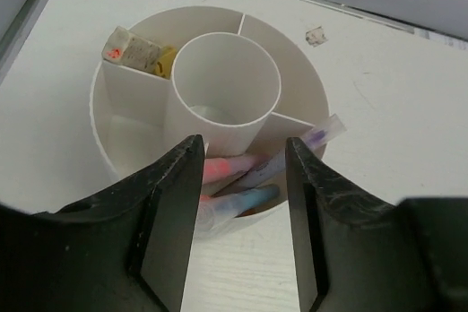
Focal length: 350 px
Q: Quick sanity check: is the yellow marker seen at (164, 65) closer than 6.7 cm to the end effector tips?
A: No
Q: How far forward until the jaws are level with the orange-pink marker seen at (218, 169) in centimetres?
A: 1.7 cm
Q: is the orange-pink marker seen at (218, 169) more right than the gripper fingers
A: No
